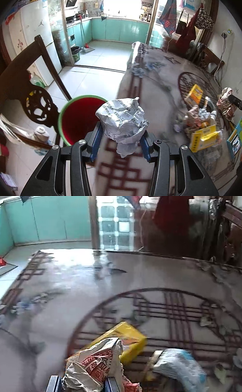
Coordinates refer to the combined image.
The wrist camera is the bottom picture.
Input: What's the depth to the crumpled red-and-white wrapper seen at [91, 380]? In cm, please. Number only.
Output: 11.5
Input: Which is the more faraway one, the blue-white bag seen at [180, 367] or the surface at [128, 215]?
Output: surface at [128, 215]
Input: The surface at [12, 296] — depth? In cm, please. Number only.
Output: 48.5
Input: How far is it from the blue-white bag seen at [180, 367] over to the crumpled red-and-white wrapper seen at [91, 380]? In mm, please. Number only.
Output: 225
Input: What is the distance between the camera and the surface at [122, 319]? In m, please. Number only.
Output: 0.427
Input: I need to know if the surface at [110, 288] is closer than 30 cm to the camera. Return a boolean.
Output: False
